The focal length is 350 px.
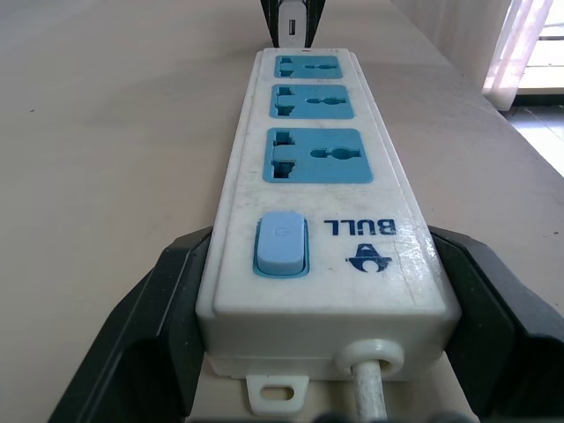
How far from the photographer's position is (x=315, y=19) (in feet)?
0.770

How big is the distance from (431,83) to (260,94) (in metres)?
0.148

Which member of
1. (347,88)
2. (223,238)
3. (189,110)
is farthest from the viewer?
(189,110)

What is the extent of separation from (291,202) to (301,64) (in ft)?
0.369

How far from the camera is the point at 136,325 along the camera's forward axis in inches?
2.40

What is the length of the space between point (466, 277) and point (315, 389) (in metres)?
0.048

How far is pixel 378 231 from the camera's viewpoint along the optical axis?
0.087 m

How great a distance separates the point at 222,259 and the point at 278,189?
29 millimetres

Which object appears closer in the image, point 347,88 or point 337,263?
point 337,263

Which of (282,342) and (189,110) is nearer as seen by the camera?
(282,342)

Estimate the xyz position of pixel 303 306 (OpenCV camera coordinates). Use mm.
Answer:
(5, 20, 73)

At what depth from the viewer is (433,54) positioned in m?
0.282

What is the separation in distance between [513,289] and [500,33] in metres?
1.244

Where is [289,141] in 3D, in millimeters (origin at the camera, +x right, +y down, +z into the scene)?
(3, -26, 126)

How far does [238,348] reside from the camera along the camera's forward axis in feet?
0.262

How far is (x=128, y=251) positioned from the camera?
4.97 inches

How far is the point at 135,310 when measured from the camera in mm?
63

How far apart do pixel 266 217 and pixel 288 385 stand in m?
0.042

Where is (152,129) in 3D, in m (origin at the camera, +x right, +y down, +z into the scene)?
(-0.072, -0.047, 0.194)

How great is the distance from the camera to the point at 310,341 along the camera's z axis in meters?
0.078

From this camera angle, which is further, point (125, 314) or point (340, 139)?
point (340, 139)

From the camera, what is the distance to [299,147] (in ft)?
0.388

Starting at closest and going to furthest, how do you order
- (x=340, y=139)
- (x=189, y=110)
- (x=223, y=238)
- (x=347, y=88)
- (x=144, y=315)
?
(x=144, y=315) → (x=223, y=238) → (x=340, y=139) → (x=347, y=88) → (x=189, y=110)
